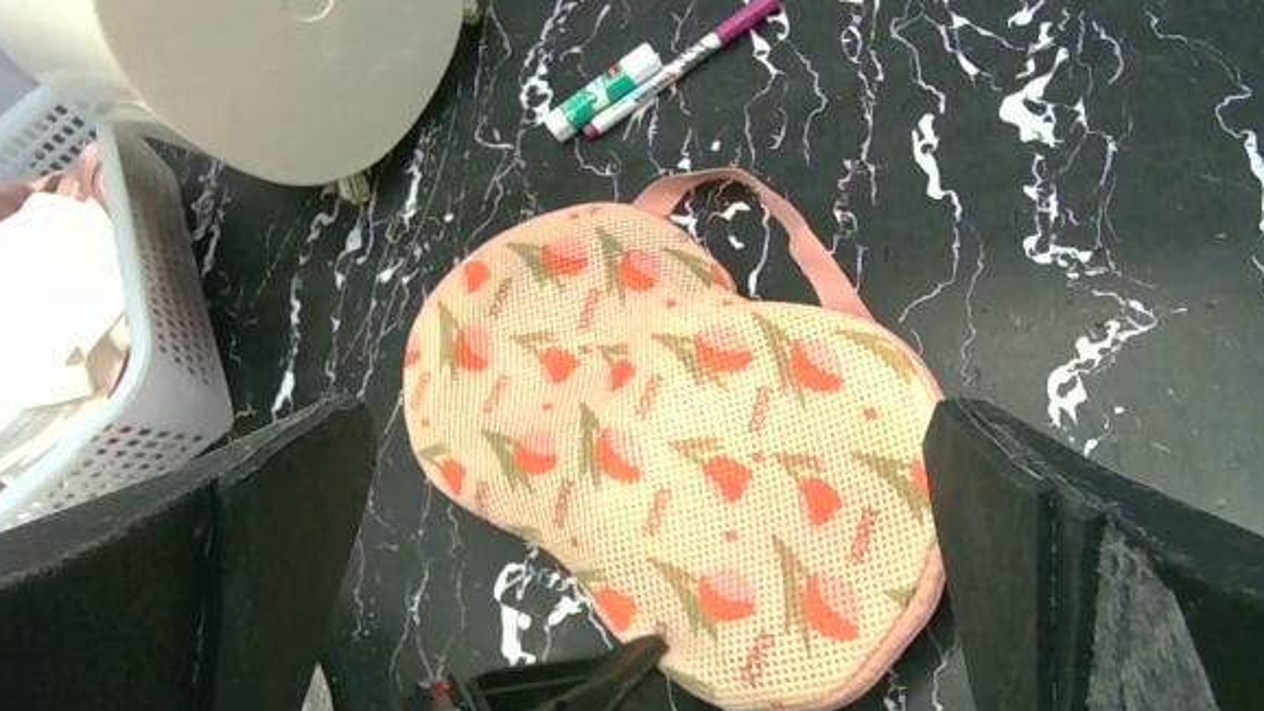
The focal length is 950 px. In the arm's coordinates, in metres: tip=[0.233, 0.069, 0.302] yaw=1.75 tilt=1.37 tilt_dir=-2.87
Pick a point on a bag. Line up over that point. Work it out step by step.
Bag: at (668, 423)
Spot straight below the gripper: (973, 642)
Gap right in the image ≈ -0.115 m
Gap up in the image ≈ 0.099 m
Image right, in the arm's axes = (cos(yaw), sin(yaw)) = (cos(1.75), sin(1.75)) = (-0.178, 0.984)
Image up, in the arm's axes = (-sin(yaw), cos(yaw)) = (-0.984, -0.178)
Move = gap right × image right + gap up × image up = -0.115 × (-0.178, 0.984) + 0.099 × (-0.984, -0.178) = (-0.077, -0.131) m
Target = tip + move = (0.233, 0.069) + (-0.077, -0.131) = (0.156, -0.062) m
Distance to move = √((-0.077)² + (-0.131)²) = 0.152 m
Lined up before moving (within 0.02 m)? 0.152 ≥ 0.02, so no
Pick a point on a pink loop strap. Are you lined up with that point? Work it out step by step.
Pink loop strap: at (668, 189)
Spot straight below the gripper: (973, 642)
Gap right in the image ≈ -0.134 m
Gap up in the image ≈ 0.257 m
Image right, in the arm's axes = (cos(yaw), sin(yaw)) = (cos(1.75), sin(1.75)) = (-0.178, 0.984)
Image up, in the arm's axes = (-sin(yaw), cos(yaw)) = (-0.984, -0.178)
Move = gap right × image right + gap up × image up = -0.134 × (-0.178, 0.984) + 0.257 × (-0.984, -0.178) = (-0.229, -0.178) m
Target = tip + move = (0.233, 0.069) + (-0.229, -0.178) = (0.004, -0.109) m
Distance to move = √((-0.229)² + (-0.178)²) = 0.290 m
Lined up (within 0.02 m)? 0.290 ≥ 0.02, so no
